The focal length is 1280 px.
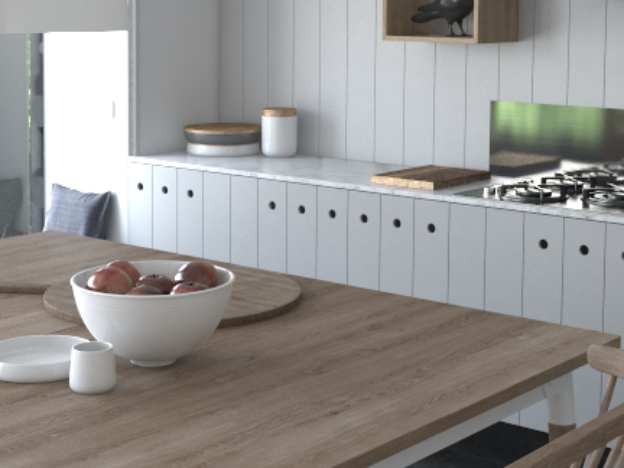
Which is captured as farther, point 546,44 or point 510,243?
point 546,44

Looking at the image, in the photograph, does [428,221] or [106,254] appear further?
[428,221]

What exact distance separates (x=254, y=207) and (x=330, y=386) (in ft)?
9.28

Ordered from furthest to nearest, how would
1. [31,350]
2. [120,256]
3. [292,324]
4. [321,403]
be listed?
[120,256], [292,324], [31,350], [321,403]

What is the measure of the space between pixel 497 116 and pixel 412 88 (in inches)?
16.8

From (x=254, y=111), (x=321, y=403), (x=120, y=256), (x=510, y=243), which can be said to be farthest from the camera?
(x=254, y=111)

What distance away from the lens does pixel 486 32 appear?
4.74m

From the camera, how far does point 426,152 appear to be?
527 cm

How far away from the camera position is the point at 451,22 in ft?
16.1

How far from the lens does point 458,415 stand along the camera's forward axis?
7.34 ft

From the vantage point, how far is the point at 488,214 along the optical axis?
445 centimetres

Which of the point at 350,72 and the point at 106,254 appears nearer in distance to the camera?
the point at 106,254

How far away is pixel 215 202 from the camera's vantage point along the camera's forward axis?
17.4 ft

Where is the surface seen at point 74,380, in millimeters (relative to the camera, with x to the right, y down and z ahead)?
(-420, 257, 2317)

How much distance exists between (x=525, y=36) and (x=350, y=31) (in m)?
0.86

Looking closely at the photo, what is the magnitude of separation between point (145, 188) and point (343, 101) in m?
0.94

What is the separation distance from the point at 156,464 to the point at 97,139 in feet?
12.8

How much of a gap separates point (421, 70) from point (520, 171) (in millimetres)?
615

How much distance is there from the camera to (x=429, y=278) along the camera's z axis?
4654mm

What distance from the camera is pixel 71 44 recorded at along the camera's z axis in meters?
5.76

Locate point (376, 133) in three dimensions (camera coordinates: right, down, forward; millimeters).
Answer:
(274, -429, 5429)

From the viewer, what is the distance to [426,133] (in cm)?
526

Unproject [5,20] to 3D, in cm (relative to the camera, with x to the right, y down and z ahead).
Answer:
(-47, -33, 195)
